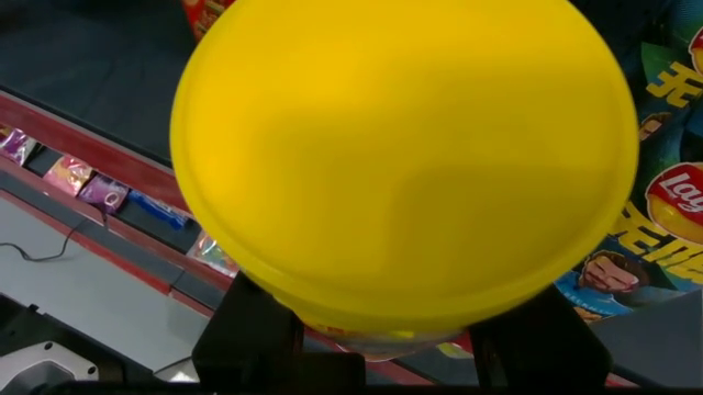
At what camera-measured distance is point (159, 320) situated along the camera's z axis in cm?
112.2

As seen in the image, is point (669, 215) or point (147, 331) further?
point (147, 331)

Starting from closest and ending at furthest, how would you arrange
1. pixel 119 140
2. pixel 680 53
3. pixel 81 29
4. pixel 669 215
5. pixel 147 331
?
pixel 669 215 → pixel 680 53 → pixel 119 140 → pixel 81 29 → pixel 147 331

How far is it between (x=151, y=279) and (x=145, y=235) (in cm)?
45.0

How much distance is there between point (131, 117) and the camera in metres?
0.39

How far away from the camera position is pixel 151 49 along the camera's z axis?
0.45 metres

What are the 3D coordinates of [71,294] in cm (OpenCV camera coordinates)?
(-89.5, 31.0, 118.3)

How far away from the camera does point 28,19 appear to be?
496 mm

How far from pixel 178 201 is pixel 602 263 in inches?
13.57

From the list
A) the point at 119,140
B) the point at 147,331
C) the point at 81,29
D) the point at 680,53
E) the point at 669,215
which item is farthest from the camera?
the point at 147,331

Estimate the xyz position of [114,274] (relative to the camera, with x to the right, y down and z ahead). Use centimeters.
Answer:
(-76.8, 25.0, 119.9)

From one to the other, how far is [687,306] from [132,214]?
0.89 meters

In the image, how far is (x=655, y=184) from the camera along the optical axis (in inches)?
5.73

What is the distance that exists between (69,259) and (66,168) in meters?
0.55

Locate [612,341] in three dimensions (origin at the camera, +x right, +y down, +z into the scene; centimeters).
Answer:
(18.8, 10.2, 25.9)

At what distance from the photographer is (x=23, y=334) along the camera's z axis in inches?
15.95

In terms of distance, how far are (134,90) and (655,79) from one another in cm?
47.4

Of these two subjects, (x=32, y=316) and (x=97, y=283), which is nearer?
(x=32, y=316)

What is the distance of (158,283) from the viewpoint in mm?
1133

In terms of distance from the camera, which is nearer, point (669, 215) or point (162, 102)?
point (669, 215)

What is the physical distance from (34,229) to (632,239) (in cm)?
168.4

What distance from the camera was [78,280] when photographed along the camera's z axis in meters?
1.20

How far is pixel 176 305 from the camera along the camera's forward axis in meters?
1.14
